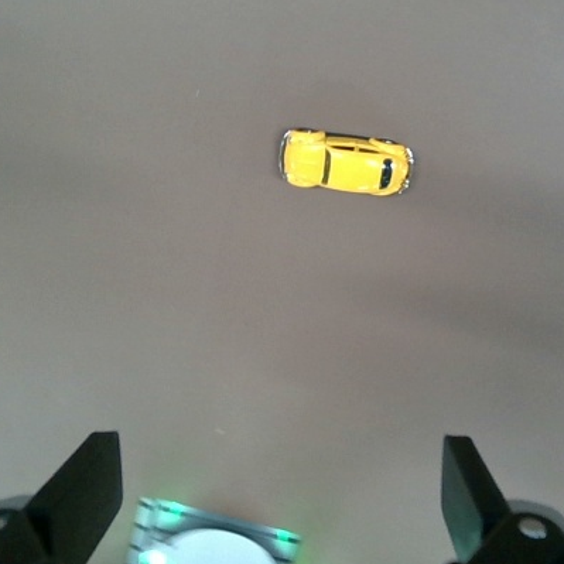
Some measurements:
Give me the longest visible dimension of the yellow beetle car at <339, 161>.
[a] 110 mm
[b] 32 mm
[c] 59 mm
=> [a]
